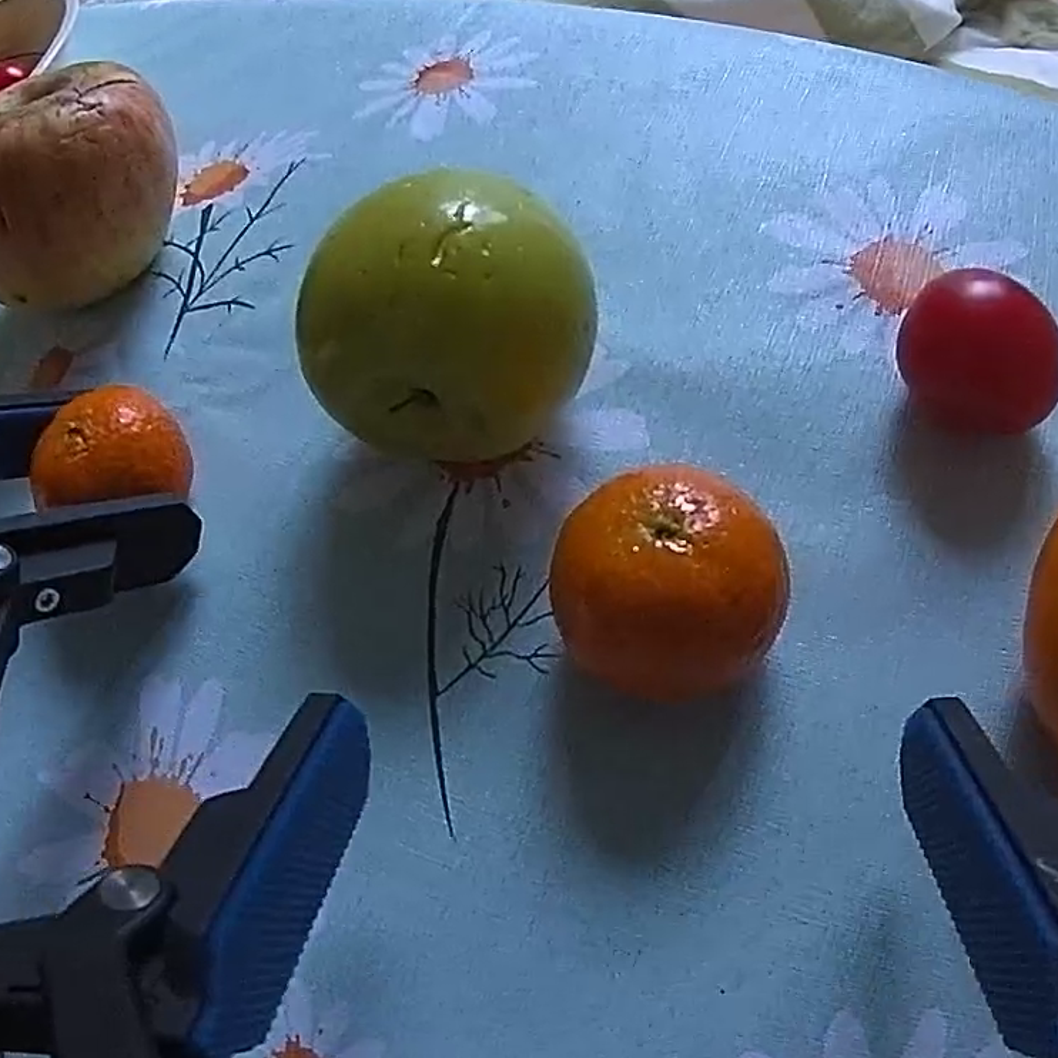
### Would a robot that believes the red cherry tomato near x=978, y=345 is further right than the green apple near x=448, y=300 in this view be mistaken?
no

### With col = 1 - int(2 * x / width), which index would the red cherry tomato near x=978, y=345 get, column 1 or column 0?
column 0

